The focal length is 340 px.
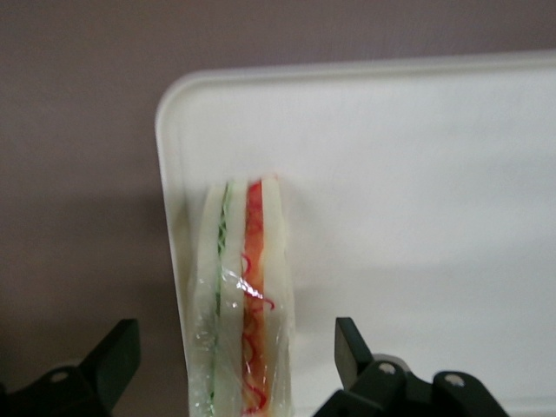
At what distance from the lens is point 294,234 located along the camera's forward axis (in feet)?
0.776

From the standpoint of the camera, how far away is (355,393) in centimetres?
9.0

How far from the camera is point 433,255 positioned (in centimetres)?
23.9

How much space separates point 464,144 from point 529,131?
4.3 centimetres

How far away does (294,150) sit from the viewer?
22.5cm

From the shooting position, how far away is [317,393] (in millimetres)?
264

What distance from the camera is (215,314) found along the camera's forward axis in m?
0.172

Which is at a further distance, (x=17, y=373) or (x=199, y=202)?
(x=17, y=373)

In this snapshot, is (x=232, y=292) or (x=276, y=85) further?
(x=276, y=85)

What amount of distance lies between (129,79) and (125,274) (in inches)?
5.36

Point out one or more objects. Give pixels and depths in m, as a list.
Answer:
- cream tray (416, 216): 0.233 m
- sandwich (239, 305): 0.173 m

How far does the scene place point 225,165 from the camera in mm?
227

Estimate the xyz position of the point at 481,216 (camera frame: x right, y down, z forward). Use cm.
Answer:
(14.0, 0.3, 23.3)

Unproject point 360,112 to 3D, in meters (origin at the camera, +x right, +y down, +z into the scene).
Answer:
(0.052, -0.065, 0.219)

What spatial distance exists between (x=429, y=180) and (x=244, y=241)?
0.132 metres

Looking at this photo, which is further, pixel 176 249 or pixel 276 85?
pixel 176 249

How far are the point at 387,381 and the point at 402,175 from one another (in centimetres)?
15.6

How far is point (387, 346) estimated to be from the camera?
0.255m
